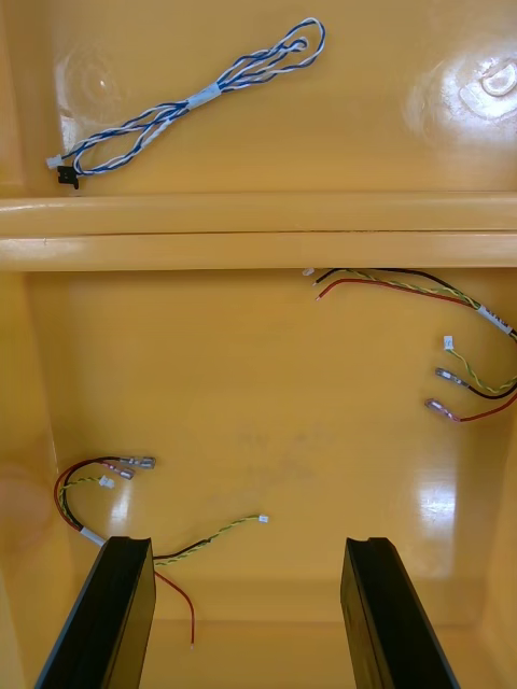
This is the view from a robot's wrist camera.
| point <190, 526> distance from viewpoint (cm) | 29.5 |
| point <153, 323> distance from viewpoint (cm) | 25.6 |
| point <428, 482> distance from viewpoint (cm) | 28.2 |
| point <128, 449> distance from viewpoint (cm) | 27.9 |
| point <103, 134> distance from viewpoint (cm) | 22.6 |
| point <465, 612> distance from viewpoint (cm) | 31.1 |
